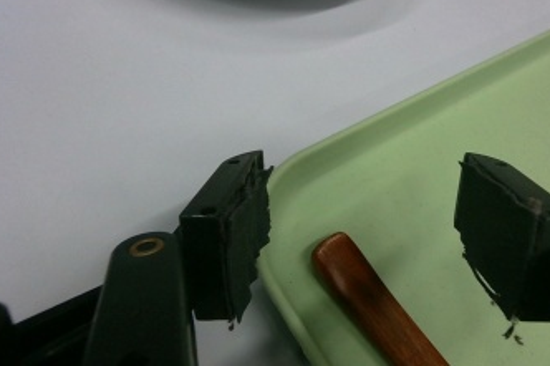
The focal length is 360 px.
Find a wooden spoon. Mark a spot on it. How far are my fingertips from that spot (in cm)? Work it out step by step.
Where the fingertips would meet: at (360, 191), depth: about 11.4 cm
Wooden spoon: at (376, 305), depth: about 11.2 cm
Ahead = object depth - fingertip depth = 11.2 - 11.4 = -0.2 cm
Right of the fingertips: about 0.5 cm
Down from the fingertips: about 3.6 cm
Total distance = sqrt(ahead^2 + right^2 + down^2) = sqrt((-0.2)^2 + 0.5^2 + 3.6^2) = 3.6 cm
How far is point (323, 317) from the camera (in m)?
0.111
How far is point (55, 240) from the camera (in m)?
0.113
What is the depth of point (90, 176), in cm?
12.6
